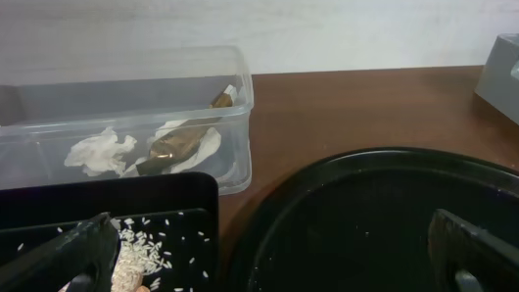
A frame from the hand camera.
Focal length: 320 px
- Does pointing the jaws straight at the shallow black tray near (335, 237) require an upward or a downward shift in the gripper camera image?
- Down.
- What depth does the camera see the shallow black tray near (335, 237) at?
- 11.5 in.
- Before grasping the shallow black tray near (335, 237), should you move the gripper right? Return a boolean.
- True
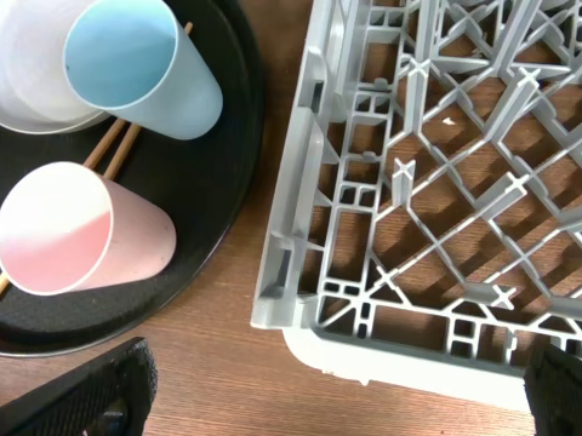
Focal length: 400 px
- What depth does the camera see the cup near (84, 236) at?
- 11.0 in.
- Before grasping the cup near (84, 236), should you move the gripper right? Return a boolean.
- False
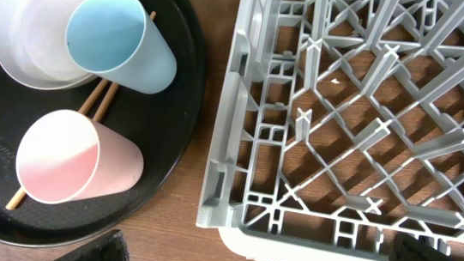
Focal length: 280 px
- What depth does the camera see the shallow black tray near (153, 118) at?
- 12.2 in.
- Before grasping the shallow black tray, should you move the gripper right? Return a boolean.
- False
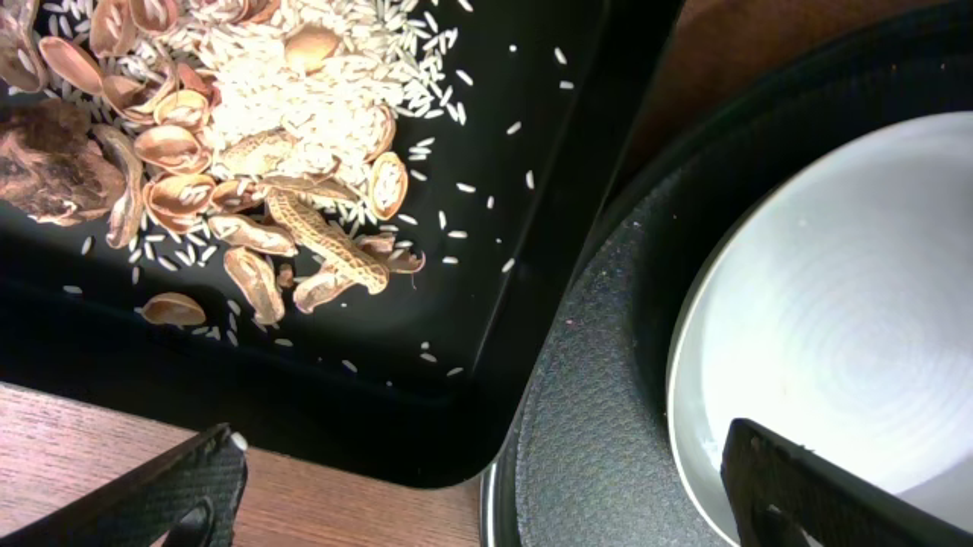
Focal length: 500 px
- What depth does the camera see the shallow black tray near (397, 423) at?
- 7.1 in.
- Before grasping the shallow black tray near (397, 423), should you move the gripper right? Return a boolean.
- False
